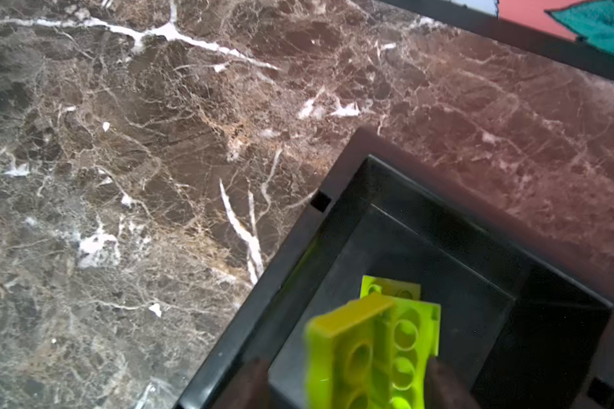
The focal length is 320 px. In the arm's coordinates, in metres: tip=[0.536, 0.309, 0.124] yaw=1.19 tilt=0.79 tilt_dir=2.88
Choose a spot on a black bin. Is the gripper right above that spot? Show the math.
Black bin: at (542, 325)
Spot straight below the gripper: (359, 339)
Offset right in the image: about 0.083 m
Offset up in the image: about 0.010 m
Image right, in the arm's axes = (cos(yaw), sin(yaw)) = (cos(1.19), sin(1.19)) = (0.372, 0.928)
Image up, in the arm's axes = (-sin(yaw), cos(yaw)) = (-0.928, 0.372)
Move = offset right * image right + offset up * image up = 0.083 * (0.372, 0.928) + 0.010 * (-0.928, 0.372) = (0.022, 0.081) m
New position = tip + move = (0.536, 0.309) + (0.022, 0.081) = (0.558, 0.390) m
Distance to move = sqrt(0.022^2 + 0.081^2) = 0.084 m
Lined up (within 0.02 m)? 0.084 >= 0.02, so no
